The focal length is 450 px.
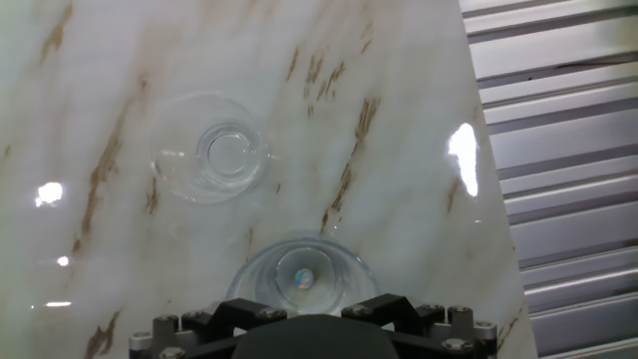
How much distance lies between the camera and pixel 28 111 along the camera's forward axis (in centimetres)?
37.0

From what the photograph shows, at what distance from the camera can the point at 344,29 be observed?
38.0cm

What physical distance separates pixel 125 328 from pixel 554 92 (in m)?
0.41

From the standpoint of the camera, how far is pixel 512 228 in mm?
386

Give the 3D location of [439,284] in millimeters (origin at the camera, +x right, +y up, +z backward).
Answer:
(99, -92, -381)

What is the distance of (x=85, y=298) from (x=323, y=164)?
0.22m

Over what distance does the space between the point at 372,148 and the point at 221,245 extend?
150mm

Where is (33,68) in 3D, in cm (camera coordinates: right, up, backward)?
(-23.6, 8.8, -37.0)

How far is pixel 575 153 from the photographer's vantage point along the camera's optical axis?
1.275 ft

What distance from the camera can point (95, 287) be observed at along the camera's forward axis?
37.1 centimetres

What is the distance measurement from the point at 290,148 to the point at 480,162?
162 mm

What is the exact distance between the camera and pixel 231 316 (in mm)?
171

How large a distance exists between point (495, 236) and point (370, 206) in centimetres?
11.0

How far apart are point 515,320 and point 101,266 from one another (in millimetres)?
349

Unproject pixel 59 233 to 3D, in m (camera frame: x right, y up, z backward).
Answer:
(-0.215, -0.048, -0.370)

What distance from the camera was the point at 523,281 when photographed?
15.22 inches

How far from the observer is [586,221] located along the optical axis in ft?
1.27

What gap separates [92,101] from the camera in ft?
1.22
